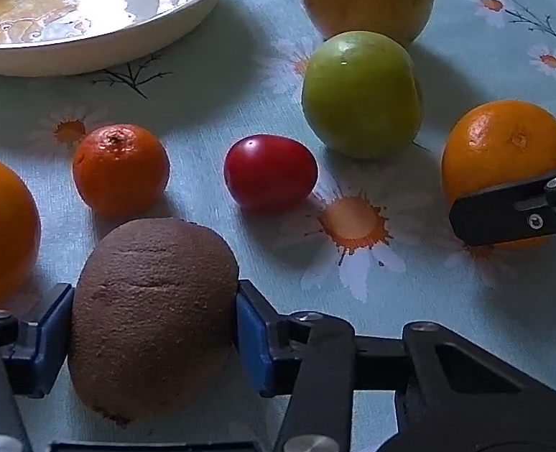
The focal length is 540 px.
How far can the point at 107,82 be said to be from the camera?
0.823ft

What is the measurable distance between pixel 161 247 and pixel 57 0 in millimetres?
243

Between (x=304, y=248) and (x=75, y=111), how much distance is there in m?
0.128

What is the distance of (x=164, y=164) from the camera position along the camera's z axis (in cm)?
19.3

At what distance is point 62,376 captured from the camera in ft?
0.500

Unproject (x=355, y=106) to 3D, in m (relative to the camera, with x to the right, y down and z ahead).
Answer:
(0.030, -0.044, 0.198)

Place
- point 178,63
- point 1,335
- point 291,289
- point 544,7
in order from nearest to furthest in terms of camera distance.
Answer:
point 1,335
point 291,289
point 178,63
point 544,7

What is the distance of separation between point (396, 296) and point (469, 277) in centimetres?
3.1

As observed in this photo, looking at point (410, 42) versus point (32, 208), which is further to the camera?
point (410, 42)

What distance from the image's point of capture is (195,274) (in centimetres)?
13.4

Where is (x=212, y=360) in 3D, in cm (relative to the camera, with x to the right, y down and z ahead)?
(-1.6, 3.4, 13.3)

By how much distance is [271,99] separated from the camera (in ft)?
0.818

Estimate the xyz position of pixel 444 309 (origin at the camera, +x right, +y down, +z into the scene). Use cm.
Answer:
(5.9, 2.9, 18.1)

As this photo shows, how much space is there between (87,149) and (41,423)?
3.79 inches

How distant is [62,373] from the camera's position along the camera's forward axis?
0.153m

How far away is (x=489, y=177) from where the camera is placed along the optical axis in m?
0.176

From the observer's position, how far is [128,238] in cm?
14.0

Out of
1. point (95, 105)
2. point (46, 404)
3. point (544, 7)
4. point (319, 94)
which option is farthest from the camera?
point (544, 7)

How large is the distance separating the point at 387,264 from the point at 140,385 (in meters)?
0.103

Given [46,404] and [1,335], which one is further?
[46,404]

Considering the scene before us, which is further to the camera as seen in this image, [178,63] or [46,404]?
[178,63]

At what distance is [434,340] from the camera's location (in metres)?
0.100

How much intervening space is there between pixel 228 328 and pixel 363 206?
0.092 metres
